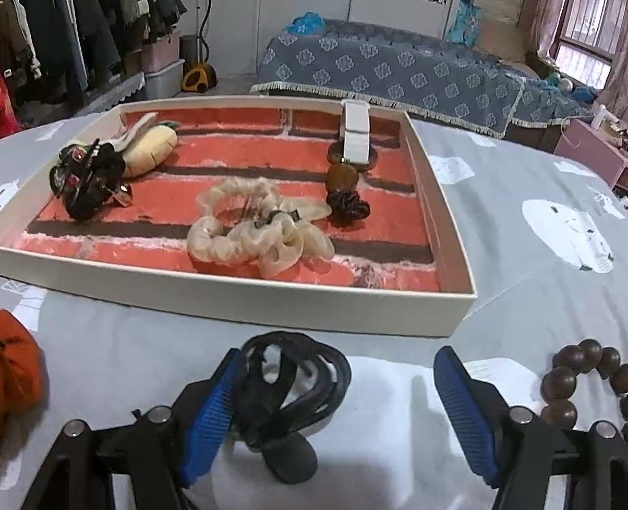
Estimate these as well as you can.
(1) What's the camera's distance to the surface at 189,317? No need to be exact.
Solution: Approx. 6 in
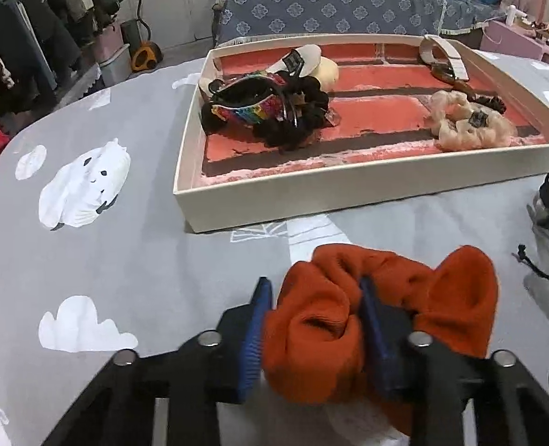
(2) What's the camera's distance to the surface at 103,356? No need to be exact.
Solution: Approx. 5 in
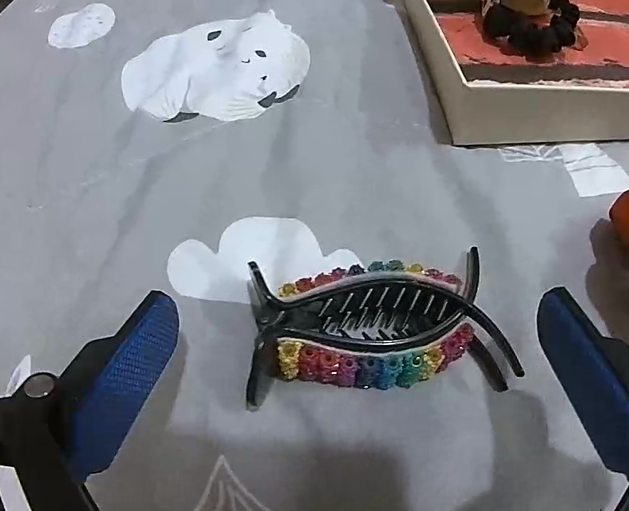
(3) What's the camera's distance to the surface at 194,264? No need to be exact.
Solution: Approx. 6 in
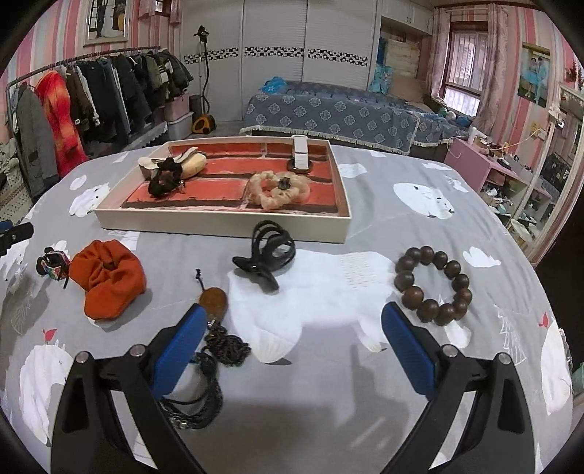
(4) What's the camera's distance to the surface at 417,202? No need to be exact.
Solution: Approx. 12 in
